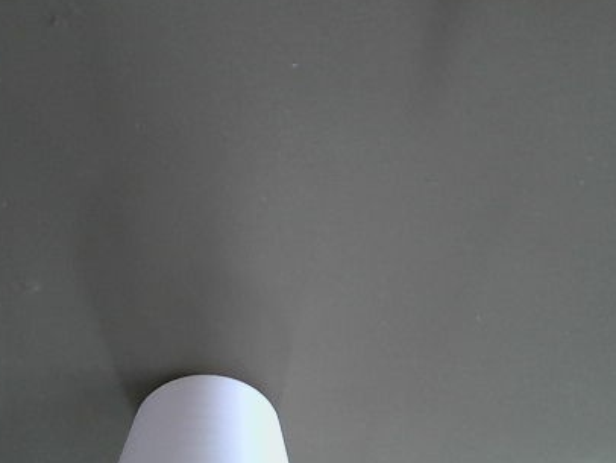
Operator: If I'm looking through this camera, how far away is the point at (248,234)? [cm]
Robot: It's 23.5 centimetres away.
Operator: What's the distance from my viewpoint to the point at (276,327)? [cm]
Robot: Looks like 25.6 centimetres.
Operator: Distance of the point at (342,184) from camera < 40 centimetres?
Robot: yes
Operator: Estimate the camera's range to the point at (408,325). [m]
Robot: Roughly 0.260 metres from the viewpoint.
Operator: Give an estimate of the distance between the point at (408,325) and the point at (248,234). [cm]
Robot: Around 7.1 centimetres, point to point.
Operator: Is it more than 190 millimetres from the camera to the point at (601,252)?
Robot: yes
